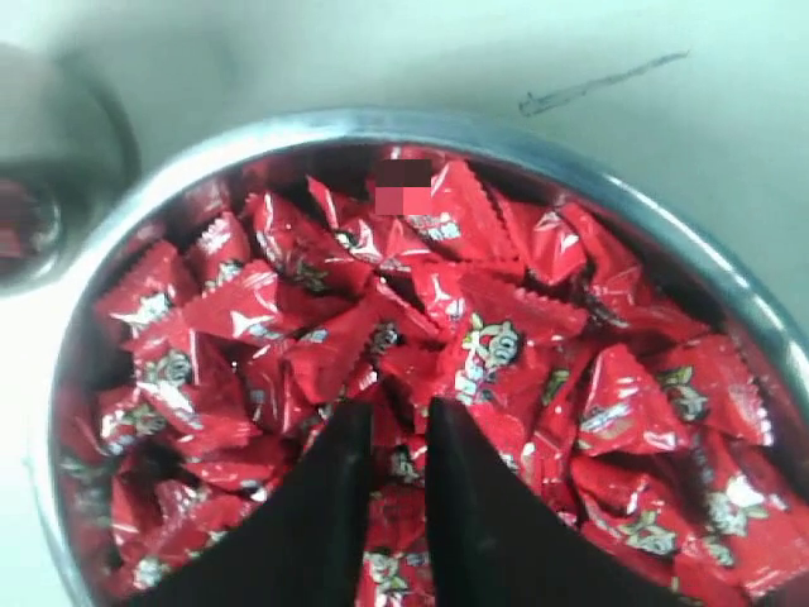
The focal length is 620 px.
Tell me how far the end effector's fingertips are from the bowl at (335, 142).
(A) 15.2 cm
(B) 7.1 cm
B
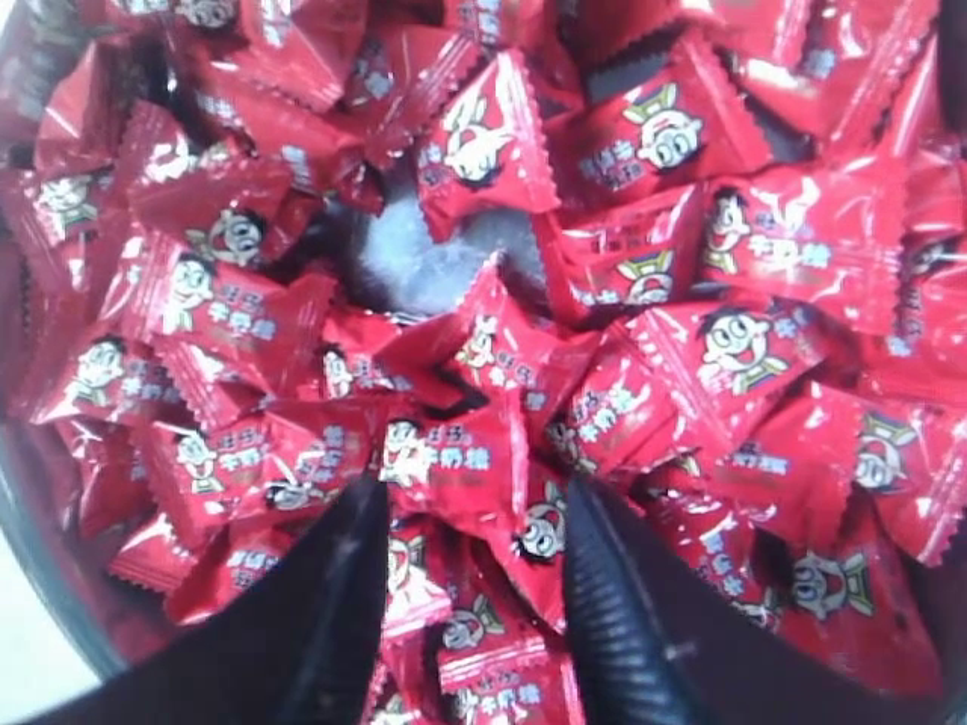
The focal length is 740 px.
Tell me how far the end effector's fingertips are from the red candy at (481, 159).
(A) 22.3 cm
(B) 7.0 cm
(C) 12.5 cm
(D) 3.9 cm
B
